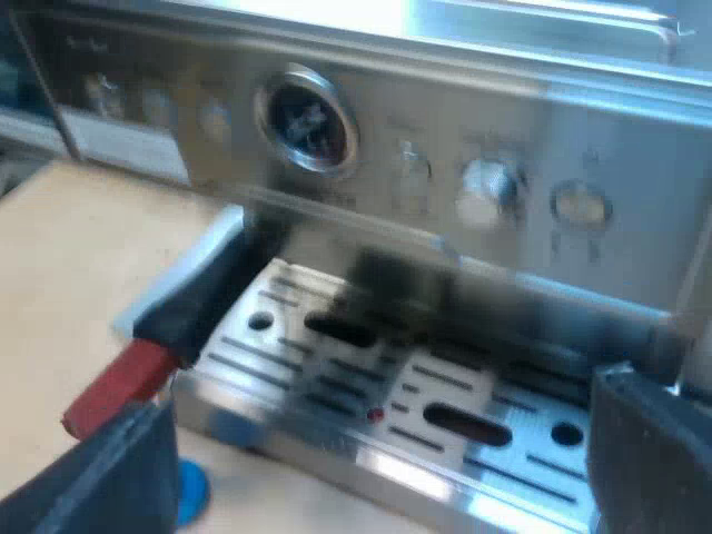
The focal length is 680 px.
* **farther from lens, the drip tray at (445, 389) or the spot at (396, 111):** drip tray at (445, 389)
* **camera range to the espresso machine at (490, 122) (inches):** 8.2
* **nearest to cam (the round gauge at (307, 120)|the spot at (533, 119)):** spot at (533, 119)
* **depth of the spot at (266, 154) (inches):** 10.9
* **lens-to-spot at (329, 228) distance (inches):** 11.4
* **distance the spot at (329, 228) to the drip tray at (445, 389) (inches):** 7.1
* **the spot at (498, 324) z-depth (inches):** 17.8
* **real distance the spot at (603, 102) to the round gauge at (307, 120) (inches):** 4.2
